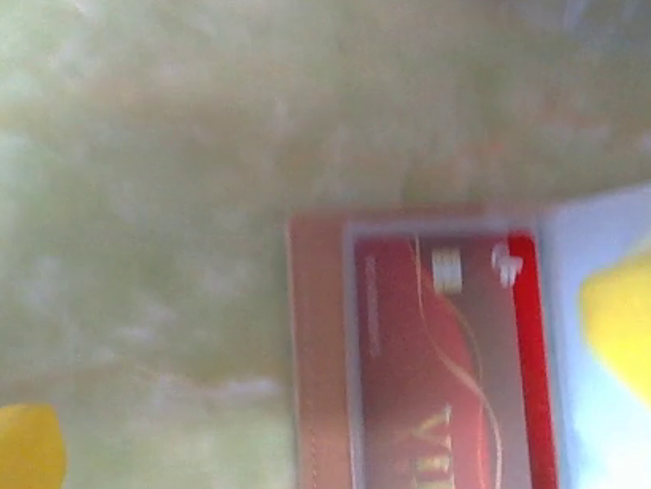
the open card holder at 316,459 / the red card at 443,411 distance:
3.8 centimetres
Distance (the table at 96,142, the point at 458,277):
11.3 centimetres
the open card holder at 316,459 distance from lens:
17.6 centimetres
the table at 96,142 distance to camera:
18.4 centimetres
